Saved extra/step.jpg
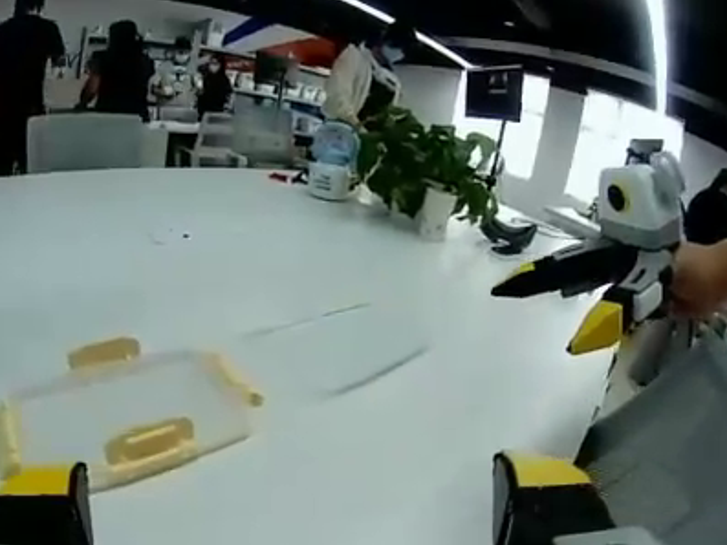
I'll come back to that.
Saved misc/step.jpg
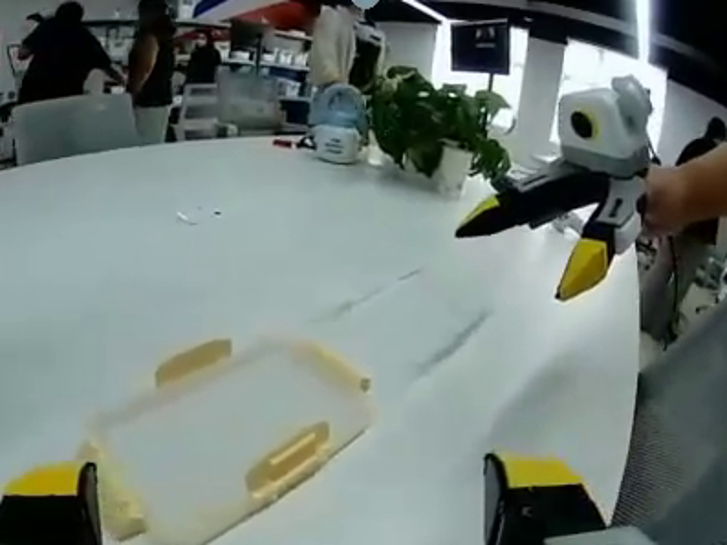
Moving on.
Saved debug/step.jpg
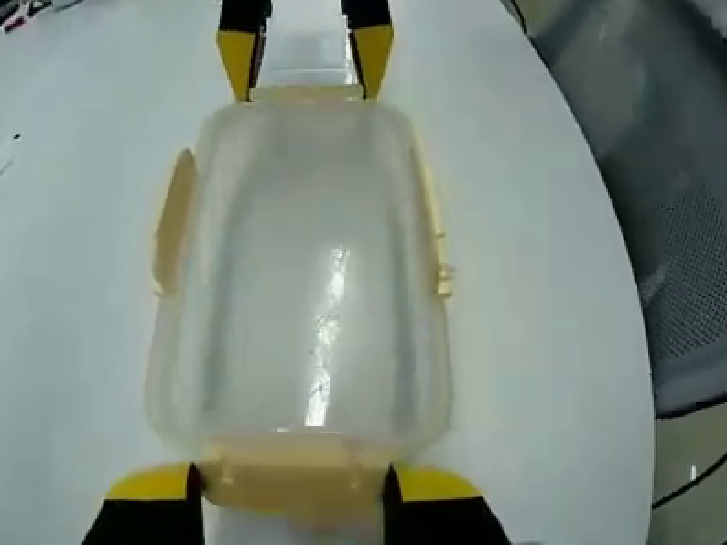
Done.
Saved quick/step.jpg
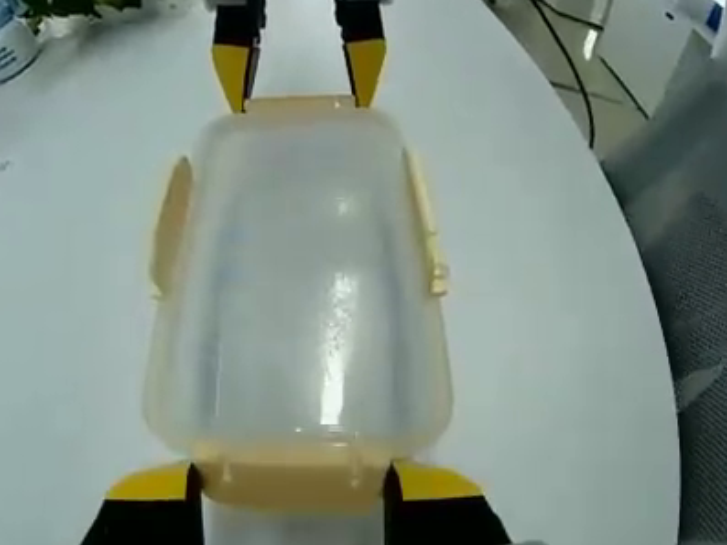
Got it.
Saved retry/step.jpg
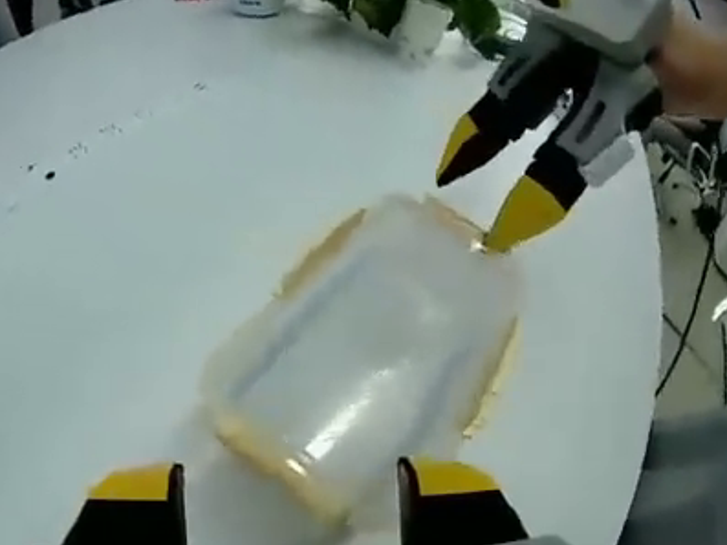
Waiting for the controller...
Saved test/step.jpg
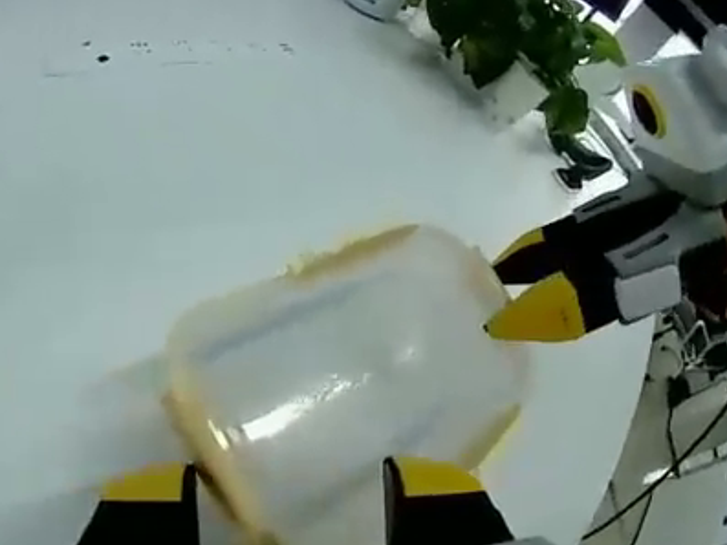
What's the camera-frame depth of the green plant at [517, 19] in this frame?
43.1 centimetres
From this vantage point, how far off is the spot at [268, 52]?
36.1 centimetres
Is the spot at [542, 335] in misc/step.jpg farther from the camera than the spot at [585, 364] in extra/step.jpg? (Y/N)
N
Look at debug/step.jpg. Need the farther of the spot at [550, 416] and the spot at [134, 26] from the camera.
The spot at [134, 26]
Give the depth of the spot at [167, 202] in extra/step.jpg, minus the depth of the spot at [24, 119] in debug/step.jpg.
41.6 centimetres
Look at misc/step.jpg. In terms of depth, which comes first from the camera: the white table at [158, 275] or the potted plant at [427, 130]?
The white table
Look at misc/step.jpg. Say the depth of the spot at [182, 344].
28.3 centimetres
